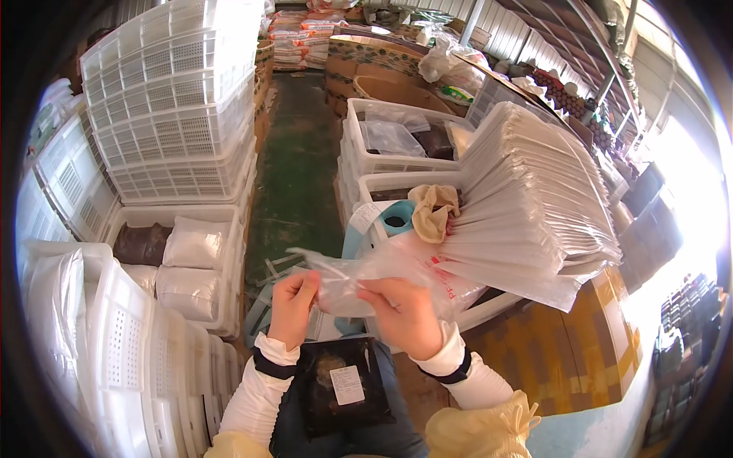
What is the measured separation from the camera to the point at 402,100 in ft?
4.355

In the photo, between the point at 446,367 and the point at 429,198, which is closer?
the point at 446,367

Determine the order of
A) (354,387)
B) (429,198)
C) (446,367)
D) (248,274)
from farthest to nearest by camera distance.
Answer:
1. (248,274)
2. (429,198)
3. (354,387)
4. (446,367)

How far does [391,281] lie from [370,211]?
271mm

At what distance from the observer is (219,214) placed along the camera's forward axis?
2.111ft

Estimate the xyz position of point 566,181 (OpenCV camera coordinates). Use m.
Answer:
(0.383, -0.105, 0.344)

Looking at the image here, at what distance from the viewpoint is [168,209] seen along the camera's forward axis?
630 millimetres

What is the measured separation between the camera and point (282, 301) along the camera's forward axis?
262 mm

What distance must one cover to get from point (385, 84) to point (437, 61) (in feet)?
1.273

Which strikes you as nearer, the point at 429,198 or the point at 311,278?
the point at 311,278

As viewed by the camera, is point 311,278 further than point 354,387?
No

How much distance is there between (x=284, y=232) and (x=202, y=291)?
0.557 metres

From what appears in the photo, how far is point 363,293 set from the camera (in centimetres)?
26.9

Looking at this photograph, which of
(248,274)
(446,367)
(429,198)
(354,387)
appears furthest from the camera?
(248,274)

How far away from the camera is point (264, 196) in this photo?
1.165 meters

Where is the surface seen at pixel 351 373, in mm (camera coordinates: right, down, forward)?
(-41, 248, 362)

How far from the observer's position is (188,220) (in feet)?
1.994

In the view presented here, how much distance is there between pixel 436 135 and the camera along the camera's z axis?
79.9 cm

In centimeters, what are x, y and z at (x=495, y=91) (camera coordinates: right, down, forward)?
(58.9, -70.1, 88.7)

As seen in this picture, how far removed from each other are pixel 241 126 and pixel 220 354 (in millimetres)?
713

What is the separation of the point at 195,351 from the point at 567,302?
21.99 inches

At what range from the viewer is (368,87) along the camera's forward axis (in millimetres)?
1278

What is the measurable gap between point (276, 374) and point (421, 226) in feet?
1.264
